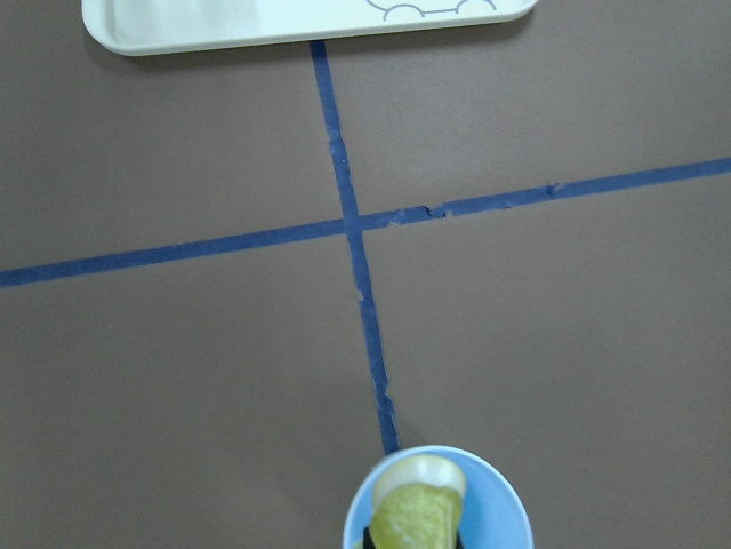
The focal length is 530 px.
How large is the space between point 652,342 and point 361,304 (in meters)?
0.18

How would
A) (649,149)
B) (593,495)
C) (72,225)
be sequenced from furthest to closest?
(649,149), (72,225), (593,495)

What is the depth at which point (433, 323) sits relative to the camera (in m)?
0.32

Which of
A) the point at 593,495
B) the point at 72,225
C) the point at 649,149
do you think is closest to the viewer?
the point at 593,495

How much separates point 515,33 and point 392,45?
3.35 inches

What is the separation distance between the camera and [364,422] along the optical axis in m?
0.30

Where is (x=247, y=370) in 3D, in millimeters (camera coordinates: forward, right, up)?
(306, -69, -56)

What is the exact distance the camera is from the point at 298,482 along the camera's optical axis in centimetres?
29.5

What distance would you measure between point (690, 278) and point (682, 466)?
112 millimetres

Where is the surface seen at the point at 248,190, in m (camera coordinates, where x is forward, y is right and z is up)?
(0.329, -0.074, 0.051)

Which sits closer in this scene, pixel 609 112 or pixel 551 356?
pixel 551 356

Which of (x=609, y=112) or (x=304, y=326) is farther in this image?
(x=609, y=112)

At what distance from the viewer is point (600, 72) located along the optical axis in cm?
35.5

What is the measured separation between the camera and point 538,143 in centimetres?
34.2

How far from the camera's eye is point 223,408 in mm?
301

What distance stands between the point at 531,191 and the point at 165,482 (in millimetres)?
277

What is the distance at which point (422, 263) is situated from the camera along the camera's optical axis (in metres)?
0.32

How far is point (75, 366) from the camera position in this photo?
303mm

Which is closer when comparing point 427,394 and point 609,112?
point 427,394

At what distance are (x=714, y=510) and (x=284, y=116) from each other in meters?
0.35

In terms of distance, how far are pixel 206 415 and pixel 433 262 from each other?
0.16 metres

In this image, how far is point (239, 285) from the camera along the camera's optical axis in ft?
1.04

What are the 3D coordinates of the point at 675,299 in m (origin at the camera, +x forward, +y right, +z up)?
(0.324, 0.189, -0.016)
